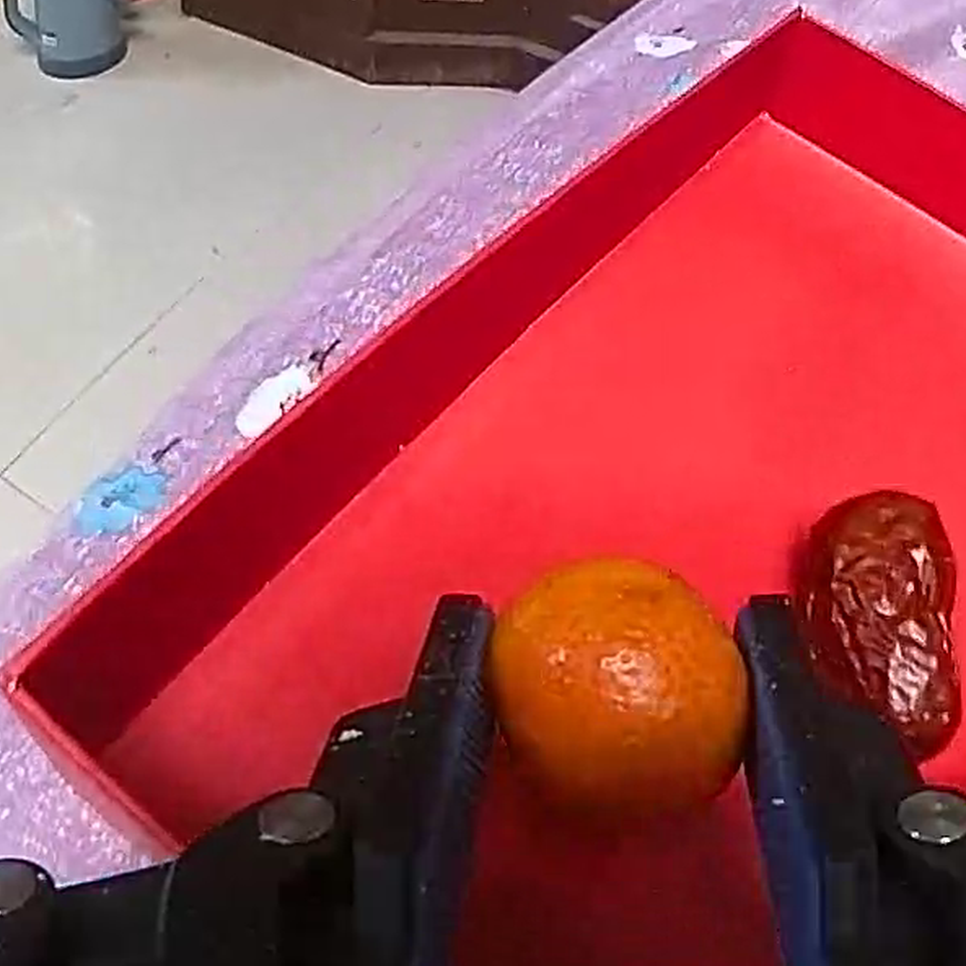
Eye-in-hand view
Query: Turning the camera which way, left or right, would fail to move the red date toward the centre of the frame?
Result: left
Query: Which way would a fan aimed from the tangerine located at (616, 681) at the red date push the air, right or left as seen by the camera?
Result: right
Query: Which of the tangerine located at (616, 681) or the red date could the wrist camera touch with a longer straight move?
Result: the red date
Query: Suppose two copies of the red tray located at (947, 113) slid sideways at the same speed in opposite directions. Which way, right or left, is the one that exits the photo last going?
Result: left
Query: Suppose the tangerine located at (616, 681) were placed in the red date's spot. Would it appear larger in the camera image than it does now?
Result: no
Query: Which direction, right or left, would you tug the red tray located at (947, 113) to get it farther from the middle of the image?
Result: right
